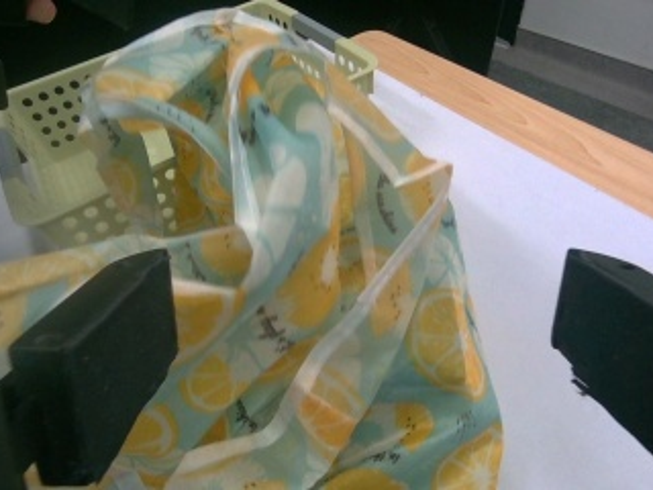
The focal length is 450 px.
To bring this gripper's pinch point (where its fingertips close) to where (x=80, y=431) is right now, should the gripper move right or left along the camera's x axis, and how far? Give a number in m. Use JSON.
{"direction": "left", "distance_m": 0.042}

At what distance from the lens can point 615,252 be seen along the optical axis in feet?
1.04

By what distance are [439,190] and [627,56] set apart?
1683 millimetres

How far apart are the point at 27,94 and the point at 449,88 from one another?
435 mm

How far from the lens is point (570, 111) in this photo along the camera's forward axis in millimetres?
1442

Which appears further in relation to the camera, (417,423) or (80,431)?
(417,423)

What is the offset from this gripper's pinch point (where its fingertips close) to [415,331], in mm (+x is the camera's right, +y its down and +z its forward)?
(31, 32, 82)

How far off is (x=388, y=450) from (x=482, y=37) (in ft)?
4.55

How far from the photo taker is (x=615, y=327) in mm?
80

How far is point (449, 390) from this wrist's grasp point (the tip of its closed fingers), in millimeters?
110

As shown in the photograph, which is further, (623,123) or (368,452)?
(623,123)

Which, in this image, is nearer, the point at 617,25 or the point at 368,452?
the point at 368,452

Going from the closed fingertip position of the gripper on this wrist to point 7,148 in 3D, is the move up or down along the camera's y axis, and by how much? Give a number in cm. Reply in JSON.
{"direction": "up", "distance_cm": 8.2}

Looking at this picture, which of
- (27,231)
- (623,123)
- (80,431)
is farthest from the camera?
(623,123)

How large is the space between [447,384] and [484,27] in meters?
1.35

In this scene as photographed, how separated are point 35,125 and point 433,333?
43.6cm

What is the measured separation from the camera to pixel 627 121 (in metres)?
1.38

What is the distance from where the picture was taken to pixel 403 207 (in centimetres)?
17.3

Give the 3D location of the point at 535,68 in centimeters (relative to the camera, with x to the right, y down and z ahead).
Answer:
(76.9, -64.8, 162.4)

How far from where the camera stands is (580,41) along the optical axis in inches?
60.55

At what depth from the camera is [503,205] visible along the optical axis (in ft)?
1.18

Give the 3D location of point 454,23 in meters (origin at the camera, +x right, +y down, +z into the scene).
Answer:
(0.387, -0.670, 1.337)

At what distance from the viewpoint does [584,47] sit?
153.2cm

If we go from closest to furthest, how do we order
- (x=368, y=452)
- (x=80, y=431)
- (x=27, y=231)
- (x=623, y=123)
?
(x=80, y=431)
(x=368, y=452)
(x=27, y=231)
(x=623, y=123)

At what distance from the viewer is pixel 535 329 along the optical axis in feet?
0.94

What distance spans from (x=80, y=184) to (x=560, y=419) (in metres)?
0.45

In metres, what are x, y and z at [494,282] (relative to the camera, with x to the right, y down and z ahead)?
(0.118, 0.027, 0.312)
